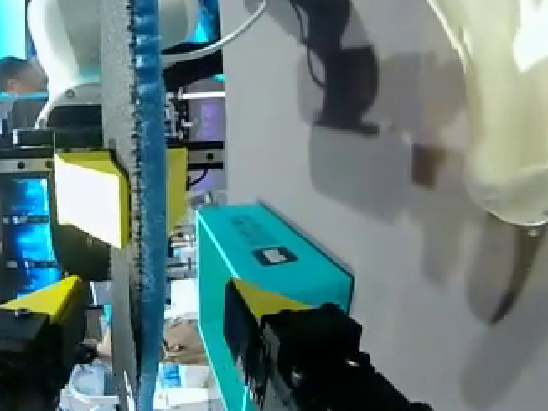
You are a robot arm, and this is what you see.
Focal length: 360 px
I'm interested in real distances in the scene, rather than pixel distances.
how far away is the point at (416,185) from the point at (34,151)
32.6 centimetres
Looking at this photo, what's the depth of the point at (456,2)?
14.9 centimetres
the point at (352,67) further from lens than the point at (34,151)
yes
Is the point at (426,133) set back farther from the camera than the point at (129,234)?
yes
Between the point at (409,171) and the point at (352,67), how far is it?
14.9 centimetres
distance from camera to the point at (416,185)?
33.7 centimetres
